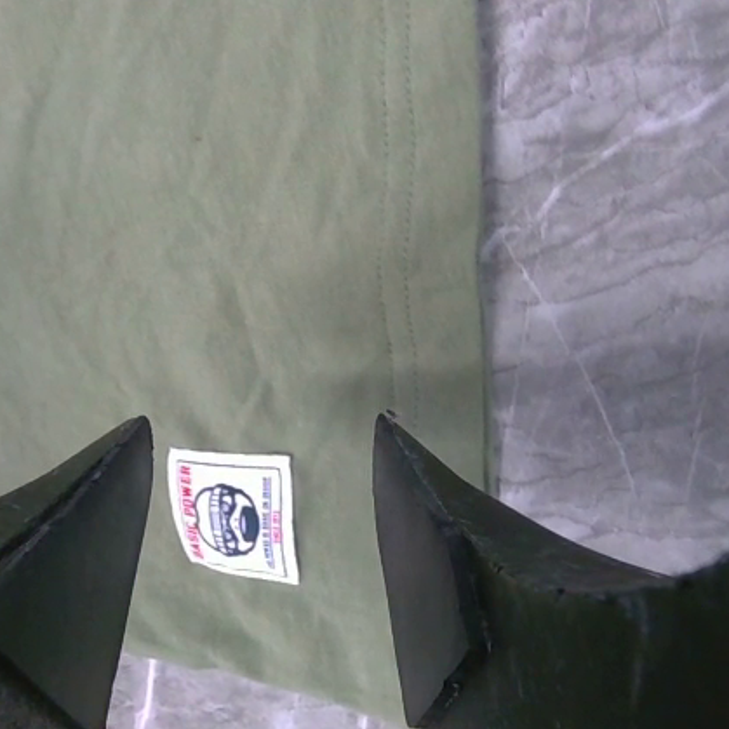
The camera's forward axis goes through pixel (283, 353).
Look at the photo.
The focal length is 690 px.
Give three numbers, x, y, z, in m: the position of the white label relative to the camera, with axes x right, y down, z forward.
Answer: (-0.015, 0.044, 0.205)
